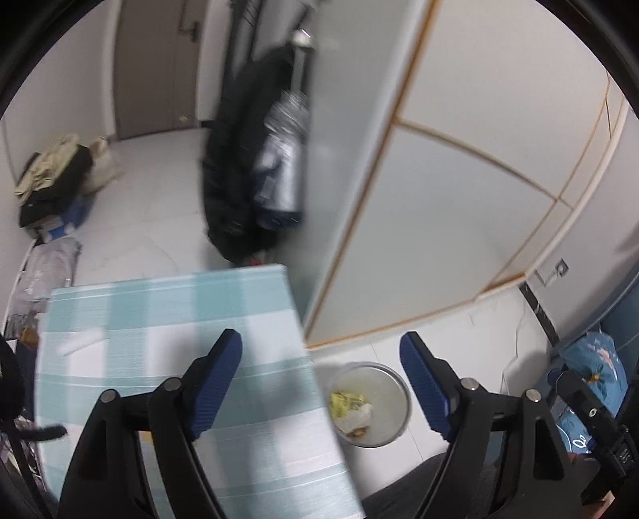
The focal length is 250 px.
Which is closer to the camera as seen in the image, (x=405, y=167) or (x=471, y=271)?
(x=405, y=167)

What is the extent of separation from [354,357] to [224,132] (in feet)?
2.378

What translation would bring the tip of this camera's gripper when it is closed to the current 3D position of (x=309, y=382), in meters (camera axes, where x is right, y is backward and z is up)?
(-0.011, -0.147, -0.099)

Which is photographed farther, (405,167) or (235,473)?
(405,167)

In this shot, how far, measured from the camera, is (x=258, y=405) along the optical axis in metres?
0.246

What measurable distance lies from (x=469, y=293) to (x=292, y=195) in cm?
79.5

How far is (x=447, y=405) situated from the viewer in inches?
2.47

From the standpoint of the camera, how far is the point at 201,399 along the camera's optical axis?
0.066 m

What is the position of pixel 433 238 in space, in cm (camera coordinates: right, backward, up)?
(20.8, -40.8, 6.0)

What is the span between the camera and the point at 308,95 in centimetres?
31.3

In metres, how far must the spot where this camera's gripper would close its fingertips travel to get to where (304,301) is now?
0.360

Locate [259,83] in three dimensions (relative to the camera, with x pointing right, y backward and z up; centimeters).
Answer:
(-8.9, -28.3, 28.5)

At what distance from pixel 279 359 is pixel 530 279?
1700 millimetres

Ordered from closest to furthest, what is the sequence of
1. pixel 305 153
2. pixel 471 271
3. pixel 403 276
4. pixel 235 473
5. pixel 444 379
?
pixel 444 379
pixel 235 473
pixel 305 153
pixel 403 276
pixel 471 271

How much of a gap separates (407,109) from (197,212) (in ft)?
3.513

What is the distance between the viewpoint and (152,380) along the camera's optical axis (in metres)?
0.227

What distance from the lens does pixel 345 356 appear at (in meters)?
0.770

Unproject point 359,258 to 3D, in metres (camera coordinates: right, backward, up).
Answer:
(0.062, -0.376, 0.020)

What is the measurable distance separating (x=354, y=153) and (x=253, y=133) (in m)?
0.176

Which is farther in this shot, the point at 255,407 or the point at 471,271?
the point at 471,271

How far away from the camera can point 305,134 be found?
335mm

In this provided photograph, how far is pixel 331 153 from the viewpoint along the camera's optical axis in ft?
1.013

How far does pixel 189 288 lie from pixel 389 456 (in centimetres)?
70.7

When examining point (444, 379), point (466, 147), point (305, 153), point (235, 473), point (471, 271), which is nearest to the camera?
point (444, 379)

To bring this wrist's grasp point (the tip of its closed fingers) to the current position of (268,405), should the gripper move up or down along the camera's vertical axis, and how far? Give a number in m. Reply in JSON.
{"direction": "down", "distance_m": 0.119}

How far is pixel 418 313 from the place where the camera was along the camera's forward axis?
0.754 m

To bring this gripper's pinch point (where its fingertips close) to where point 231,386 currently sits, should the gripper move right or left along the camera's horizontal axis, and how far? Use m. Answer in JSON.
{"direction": "left", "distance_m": 0.103}
